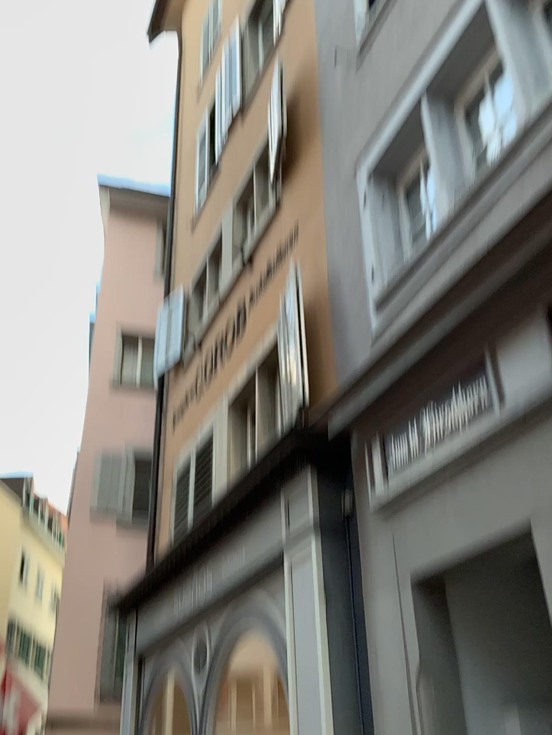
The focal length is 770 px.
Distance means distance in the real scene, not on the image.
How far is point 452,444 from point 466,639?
3.75ft

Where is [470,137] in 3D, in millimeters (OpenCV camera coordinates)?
(1178, -1396, 4572)

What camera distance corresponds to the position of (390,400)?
4438 mm

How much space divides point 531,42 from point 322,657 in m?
3.70

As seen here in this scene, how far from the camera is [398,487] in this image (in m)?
4.37

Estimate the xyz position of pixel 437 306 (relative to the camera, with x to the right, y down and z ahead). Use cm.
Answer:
(76, -29, 359)

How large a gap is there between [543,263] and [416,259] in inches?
51.6

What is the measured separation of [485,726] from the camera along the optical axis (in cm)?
400

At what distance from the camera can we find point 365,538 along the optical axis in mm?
4768

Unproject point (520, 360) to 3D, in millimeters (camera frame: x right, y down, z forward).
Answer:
(1101, -29, 3439)

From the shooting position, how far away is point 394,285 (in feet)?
15.5

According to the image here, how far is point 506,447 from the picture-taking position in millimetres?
3541

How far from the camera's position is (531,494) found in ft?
11.0

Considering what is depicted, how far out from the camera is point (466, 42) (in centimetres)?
442

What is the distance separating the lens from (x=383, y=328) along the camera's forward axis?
4.65 metres
